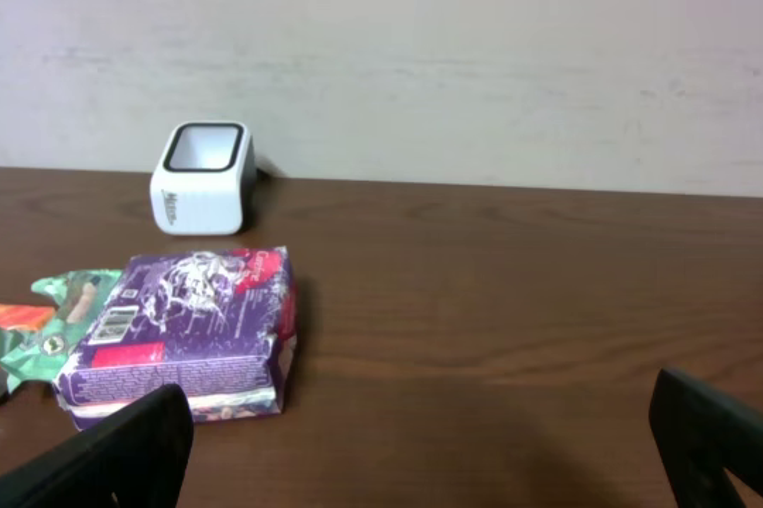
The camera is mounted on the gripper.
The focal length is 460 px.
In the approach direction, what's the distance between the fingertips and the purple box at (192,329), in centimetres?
15.3
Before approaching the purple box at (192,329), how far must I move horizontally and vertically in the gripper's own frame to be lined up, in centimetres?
12.9 to the left / 8.2 down
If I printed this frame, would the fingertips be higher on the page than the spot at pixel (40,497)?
yes
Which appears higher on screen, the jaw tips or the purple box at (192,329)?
the purple box at (192,329)
